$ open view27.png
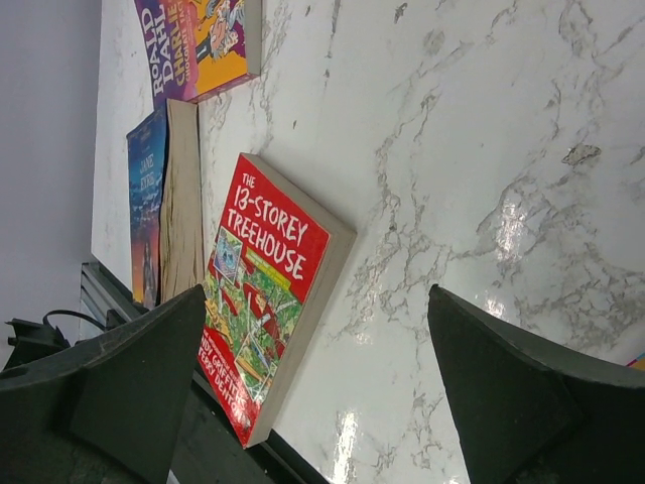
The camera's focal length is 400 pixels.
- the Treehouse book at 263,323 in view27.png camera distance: 29 cm
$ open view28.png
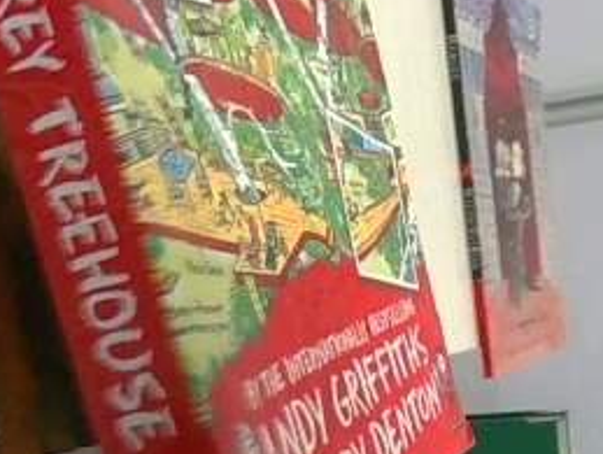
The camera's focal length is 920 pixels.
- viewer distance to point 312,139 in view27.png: 27 cm
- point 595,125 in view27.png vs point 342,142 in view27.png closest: point 595,125 in view27.png
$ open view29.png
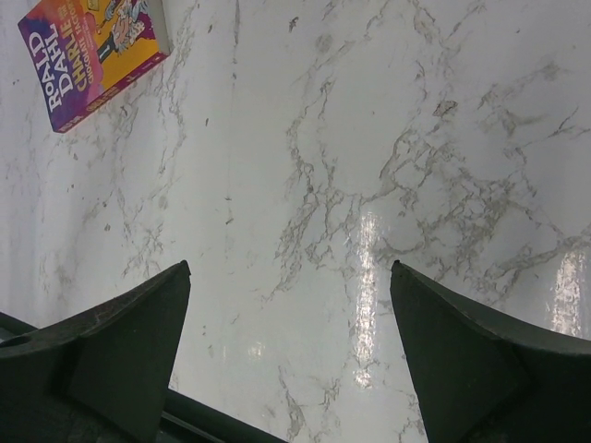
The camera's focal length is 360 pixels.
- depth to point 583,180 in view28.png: 91 cm
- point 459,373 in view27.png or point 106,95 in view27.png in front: point 459,373 in view27.png
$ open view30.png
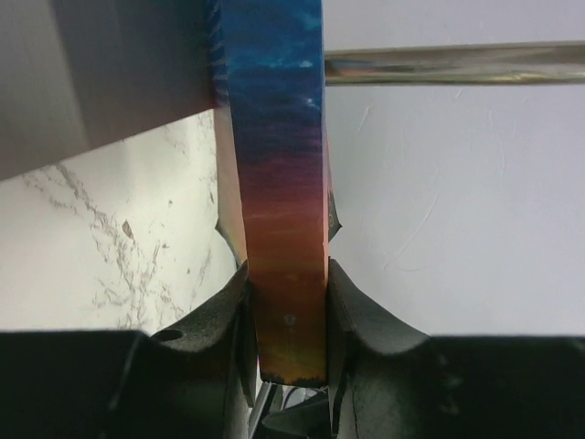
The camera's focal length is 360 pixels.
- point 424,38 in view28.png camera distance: 39 cm
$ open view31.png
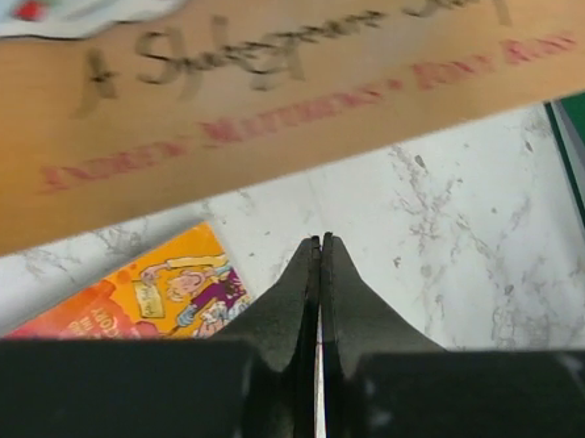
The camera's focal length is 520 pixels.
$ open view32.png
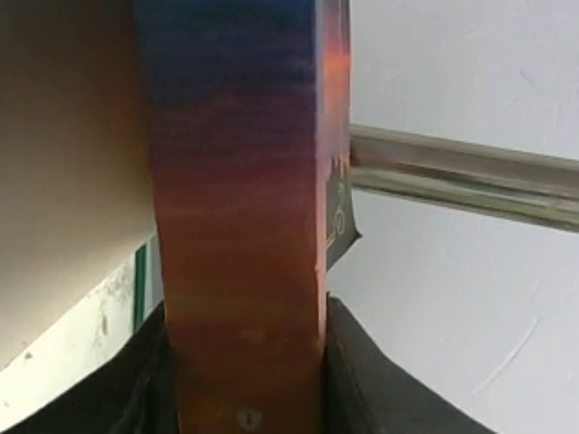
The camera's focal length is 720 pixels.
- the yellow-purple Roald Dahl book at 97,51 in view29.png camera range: 36 cm
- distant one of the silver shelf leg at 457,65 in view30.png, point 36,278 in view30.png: the silver shelf leg at 457,65 in view30.png
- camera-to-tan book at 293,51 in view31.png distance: 8 cm
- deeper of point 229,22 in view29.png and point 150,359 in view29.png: point 229,22 in view29.png
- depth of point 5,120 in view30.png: 10 cm
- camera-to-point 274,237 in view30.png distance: 10 cm
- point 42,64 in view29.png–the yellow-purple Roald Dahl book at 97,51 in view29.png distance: 10 cm
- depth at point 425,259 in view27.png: 21 cm
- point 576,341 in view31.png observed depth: 54 cm
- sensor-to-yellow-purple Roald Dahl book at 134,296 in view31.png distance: 42 cm
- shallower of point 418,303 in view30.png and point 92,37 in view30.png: point 92,37 in view30.png
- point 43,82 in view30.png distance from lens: 11 cm
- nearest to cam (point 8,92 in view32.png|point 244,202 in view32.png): point 244,202 in view32.png
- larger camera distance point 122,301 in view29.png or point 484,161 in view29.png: point 484,161 in view29.png
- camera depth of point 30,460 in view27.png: 6 cm
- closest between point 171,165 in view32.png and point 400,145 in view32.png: point 171,165 in view32.png
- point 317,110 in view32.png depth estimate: 9 cm
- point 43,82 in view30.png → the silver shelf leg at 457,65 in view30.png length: 23 cm
